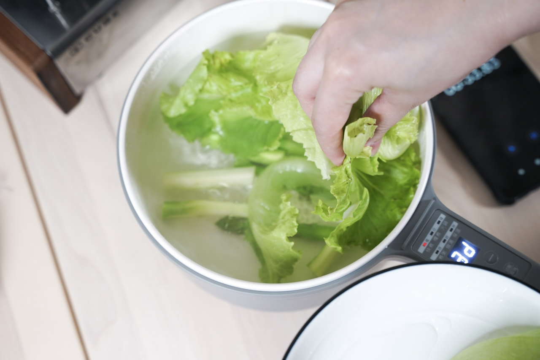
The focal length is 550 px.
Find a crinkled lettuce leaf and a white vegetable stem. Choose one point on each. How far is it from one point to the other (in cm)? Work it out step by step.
Crinkled lettuce leaf: pixel (234, 98), depth ≈ 40.5 cm
White vegetable stem: pixel (209, 178), depth ≈ 41.5 cm
Gap in the image plane ≈ 6.3 cm
Depth gap = 41.5 - 40.5 = 1.0 cm
Straight-line distance = sqrt(gap in the image plane^2 + depth gap^2) = sqrt(6.3^2 + 1.0^2) = 6.4 cm
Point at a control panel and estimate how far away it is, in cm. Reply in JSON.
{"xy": [466, 246], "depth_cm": 32.4}
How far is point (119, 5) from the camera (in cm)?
43.9
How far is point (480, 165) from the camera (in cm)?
42.3
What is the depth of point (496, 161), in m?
0.42
